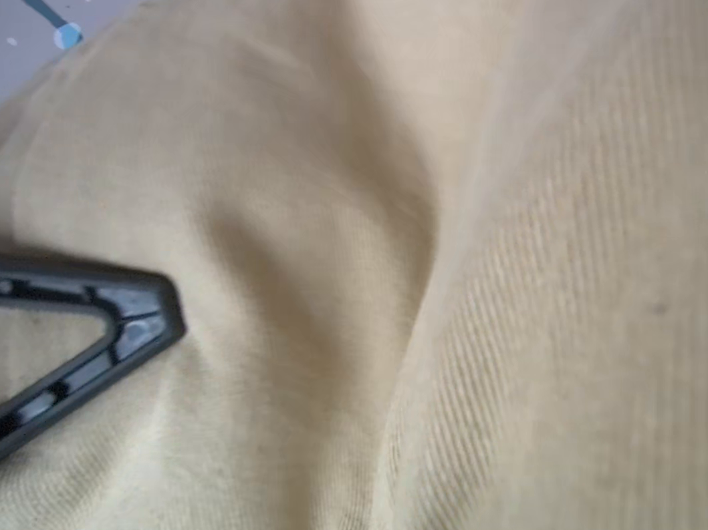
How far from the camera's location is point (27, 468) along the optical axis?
0.13 metres

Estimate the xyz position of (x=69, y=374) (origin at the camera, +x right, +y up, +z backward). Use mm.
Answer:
(-64, -25, -121)

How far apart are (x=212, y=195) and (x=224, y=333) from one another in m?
0.03

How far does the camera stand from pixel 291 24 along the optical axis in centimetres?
14.9

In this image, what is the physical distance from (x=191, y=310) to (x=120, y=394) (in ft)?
0.09

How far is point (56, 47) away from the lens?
561 millimetres

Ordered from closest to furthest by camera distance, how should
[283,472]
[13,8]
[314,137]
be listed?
1. [283,472]
2. [314,137]
3. [13,8]

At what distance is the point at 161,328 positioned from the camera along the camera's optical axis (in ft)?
0.40

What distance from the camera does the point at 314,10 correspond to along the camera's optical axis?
15.1cm

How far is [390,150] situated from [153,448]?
0.320 ft

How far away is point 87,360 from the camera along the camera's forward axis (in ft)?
0.40

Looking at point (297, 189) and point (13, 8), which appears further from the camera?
point (13, 8)

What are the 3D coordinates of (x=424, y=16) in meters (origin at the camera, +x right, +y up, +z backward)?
(0.023, 0.069, -0.140)

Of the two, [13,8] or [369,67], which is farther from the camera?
[13,8]

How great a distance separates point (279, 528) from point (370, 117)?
110mm

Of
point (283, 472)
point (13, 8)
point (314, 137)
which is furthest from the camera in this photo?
point (13, 8)

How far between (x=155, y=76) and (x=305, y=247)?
5.8 centimetres

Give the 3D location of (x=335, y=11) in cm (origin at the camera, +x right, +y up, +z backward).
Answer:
(-0.4, 7.2, -15.0)

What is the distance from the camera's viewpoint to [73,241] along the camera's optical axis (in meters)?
0.13

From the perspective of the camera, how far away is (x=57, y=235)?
127 mm

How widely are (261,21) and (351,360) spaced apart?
0.10 meters

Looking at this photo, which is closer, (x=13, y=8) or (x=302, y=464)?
(x=302, y=464)

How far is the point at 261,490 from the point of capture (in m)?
0.12
